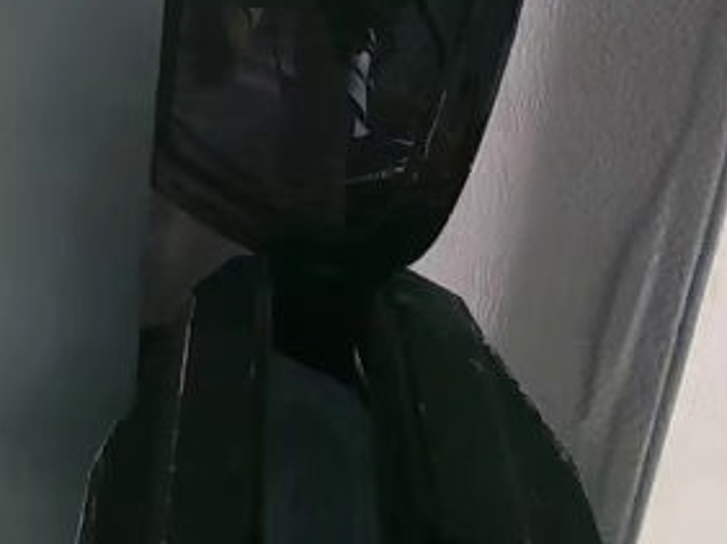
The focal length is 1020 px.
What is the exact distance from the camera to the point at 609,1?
0.143m

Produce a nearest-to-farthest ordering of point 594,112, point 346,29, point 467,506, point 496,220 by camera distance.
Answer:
point 467,506
point 346,29
point 594,112
point 496,220

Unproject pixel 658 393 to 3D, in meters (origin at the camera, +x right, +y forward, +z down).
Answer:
(0.037, 0.138, 0.015)

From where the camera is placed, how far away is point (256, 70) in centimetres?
11.8

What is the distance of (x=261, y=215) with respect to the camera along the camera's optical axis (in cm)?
12.3

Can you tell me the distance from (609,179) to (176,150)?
2.36 inches

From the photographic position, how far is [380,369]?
0.358ft

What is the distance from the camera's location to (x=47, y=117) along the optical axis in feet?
0.386

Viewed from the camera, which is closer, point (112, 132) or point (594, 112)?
point (112, 132)

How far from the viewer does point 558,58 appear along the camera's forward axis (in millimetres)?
156

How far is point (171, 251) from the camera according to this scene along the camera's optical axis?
0.146 metres

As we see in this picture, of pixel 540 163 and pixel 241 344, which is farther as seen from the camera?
pixel 540 163

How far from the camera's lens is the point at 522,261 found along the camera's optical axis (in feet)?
0.562

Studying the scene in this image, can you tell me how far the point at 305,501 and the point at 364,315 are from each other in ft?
0.085

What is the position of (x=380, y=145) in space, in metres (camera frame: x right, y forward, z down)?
(0.002, 0.120, -0.015)

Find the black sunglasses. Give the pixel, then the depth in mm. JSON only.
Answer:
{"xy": [351, 34], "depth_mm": 116}

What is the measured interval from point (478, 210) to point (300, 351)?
0.061 metres

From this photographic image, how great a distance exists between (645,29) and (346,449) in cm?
6.6
